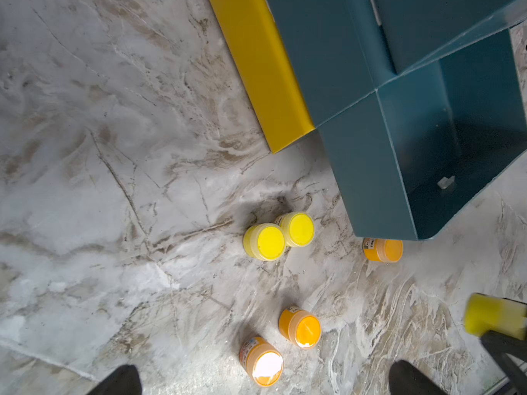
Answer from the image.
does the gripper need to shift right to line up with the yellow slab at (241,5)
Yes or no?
No
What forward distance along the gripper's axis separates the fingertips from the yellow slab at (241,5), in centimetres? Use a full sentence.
The approach depth from the fingertips to the yellow slab at (241,5) is about 20.7 centimetres.
